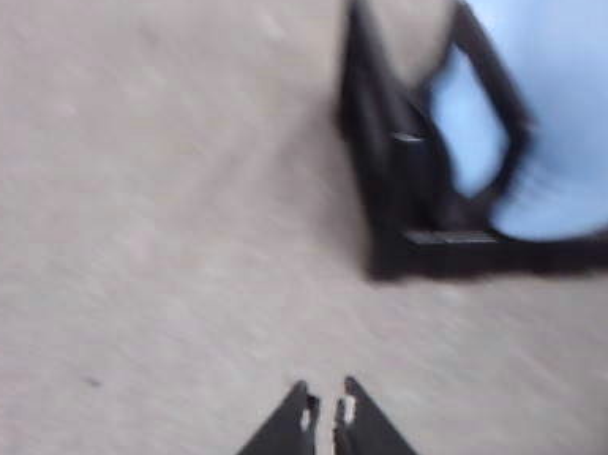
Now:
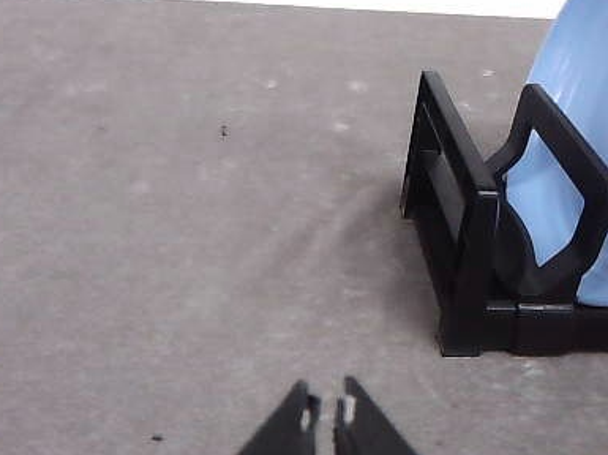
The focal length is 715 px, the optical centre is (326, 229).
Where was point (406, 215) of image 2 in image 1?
[339, 136]
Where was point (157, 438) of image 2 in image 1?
[94, 383]
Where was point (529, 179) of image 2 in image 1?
[455, 101]
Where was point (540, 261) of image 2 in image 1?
[465, 194]
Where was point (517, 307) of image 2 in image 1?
[442, 240]
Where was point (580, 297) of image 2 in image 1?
[502, 229]
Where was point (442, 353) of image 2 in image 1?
[371, 285]
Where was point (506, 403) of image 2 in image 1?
[427, 331]
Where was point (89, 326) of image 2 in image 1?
[20, 267]
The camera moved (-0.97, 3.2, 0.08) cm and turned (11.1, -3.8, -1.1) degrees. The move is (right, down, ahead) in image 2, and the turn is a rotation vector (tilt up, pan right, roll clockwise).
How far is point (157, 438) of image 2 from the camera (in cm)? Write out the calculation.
Same point in image 1: (94, 383)
Lens distortion: small
With the camera's turn undone = (94, 383) rotated by (-11.1, 3.8, 1.1) degrees = (128, 527)
Disparity in y = 527 - 438 = 89 px
Pixels from centre = 527 - 229 = 298 px
Depth = (focal length * move down - pixels from centre * move ahead) / disparity = (715 * 3.2 - 298 * 0.08) / 89 = (2288 - 23.84) / 89 = 2264.16 / 89 = 25.4 cm
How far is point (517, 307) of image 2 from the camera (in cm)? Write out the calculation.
Same point in image 1: (442, 240)
Lens distortion: small
With the camera's turn undone = (442, 240) rotated by (-11.1, 3.8, 1.1) degrees = (493, 385)
Disparity in y = 385 - 307 = 78 px
Pixels from centre = 385 - 229 = 156 px
Depth = (focal length * move down - pixels from centre * move ahead) / disparity = (715 * 3.2 - 156 * 0.08) / 78 = (2288 - 12.48) / 78 = 2275.52 / 78 = 29.2 cm
